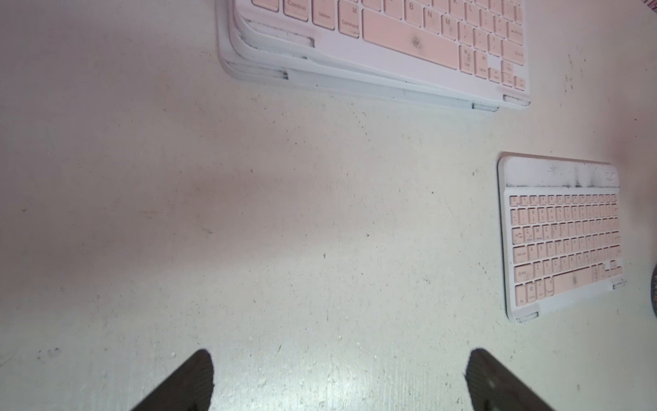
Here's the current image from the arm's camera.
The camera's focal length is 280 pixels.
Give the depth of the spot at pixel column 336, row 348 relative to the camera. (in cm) The camera is 18.2 cm from the spot at pixel column 336, row 348.
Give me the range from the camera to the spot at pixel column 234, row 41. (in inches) About 6.2 in.
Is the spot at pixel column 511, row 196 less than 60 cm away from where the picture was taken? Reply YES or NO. YES.
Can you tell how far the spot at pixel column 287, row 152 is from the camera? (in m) 0.177 m from the camera.
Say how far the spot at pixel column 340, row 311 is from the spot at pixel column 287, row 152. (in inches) Roughly 4.1 in.
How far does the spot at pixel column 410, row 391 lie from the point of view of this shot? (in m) I'd say 0.204 m.
